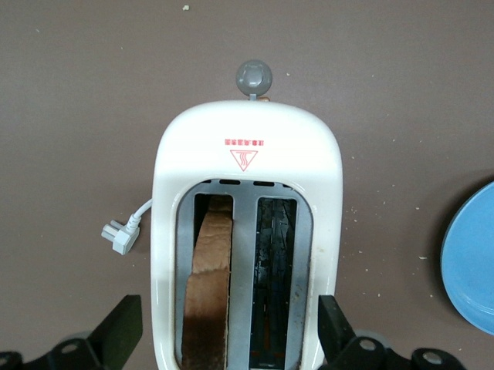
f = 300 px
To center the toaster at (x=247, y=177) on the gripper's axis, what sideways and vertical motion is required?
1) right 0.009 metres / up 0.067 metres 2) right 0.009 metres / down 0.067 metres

1)

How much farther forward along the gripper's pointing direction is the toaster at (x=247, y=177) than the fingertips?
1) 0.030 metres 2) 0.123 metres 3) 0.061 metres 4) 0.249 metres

1)

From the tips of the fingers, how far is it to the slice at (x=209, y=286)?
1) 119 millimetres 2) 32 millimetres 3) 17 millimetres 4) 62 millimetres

2)

